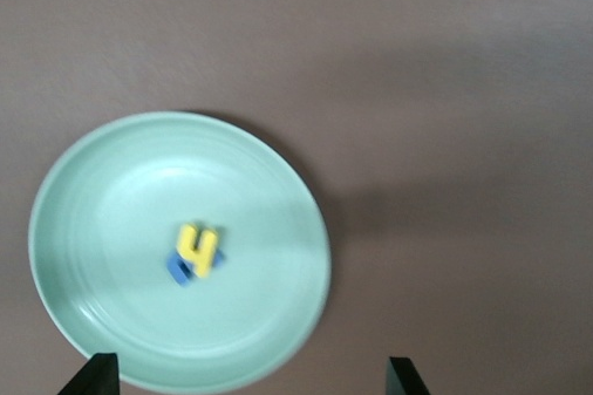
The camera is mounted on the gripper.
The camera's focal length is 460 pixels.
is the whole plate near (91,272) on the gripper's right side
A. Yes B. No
B. No
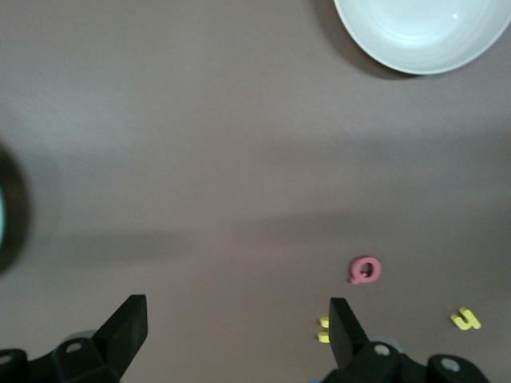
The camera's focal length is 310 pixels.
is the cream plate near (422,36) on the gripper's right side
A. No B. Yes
B. Yes
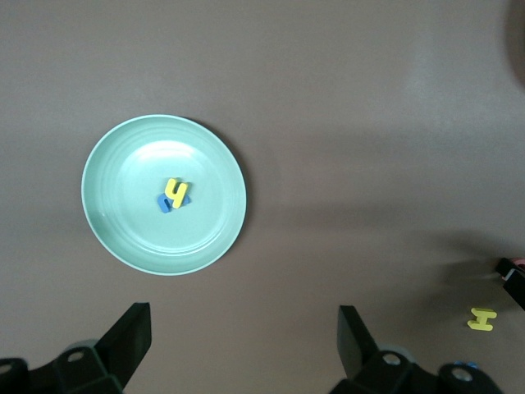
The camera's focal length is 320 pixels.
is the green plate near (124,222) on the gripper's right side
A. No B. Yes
A. No
